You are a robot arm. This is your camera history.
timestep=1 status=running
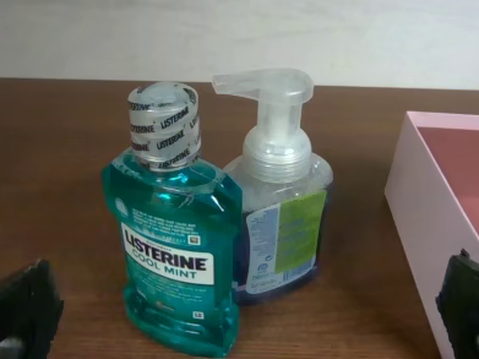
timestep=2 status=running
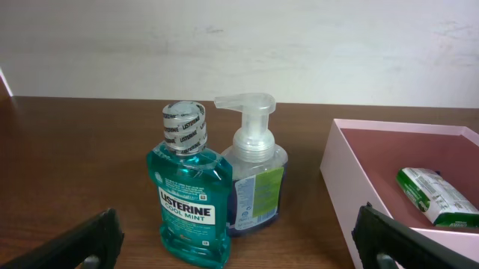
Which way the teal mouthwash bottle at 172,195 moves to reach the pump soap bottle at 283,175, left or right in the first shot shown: right.
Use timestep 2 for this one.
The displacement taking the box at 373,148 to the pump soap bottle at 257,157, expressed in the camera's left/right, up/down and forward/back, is 0.19 metres to the left, 0.00 metres down and 0.14 metres back.
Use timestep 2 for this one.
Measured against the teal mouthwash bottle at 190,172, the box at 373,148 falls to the right in the image.
